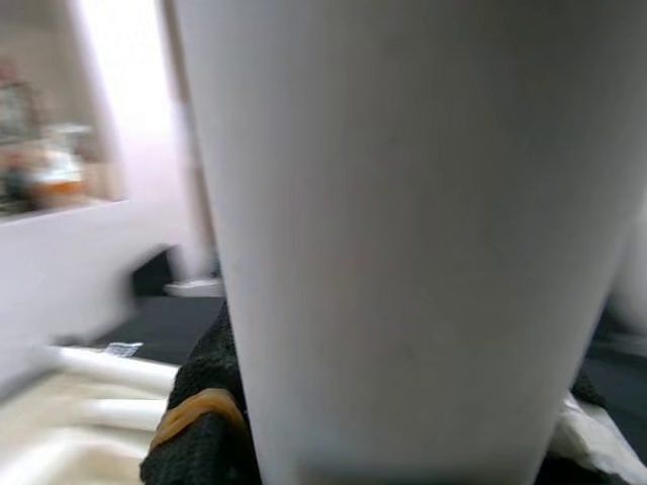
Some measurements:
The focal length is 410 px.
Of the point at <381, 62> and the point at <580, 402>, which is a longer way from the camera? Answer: The point at <580, 402>.
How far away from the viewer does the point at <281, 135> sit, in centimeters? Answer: About 4.3 centimeters.
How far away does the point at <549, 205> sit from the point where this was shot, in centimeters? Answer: About 4.2 centimeters.
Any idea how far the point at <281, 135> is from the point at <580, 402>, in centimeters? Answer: About 6.7 centimeters.
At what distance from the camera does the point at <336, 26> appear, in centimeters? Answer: About 3.7 centimeters.
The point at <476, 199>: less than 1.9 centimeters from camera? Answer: No.
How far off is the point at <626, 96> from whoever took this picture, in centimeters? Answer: About 3.9 centimeters.
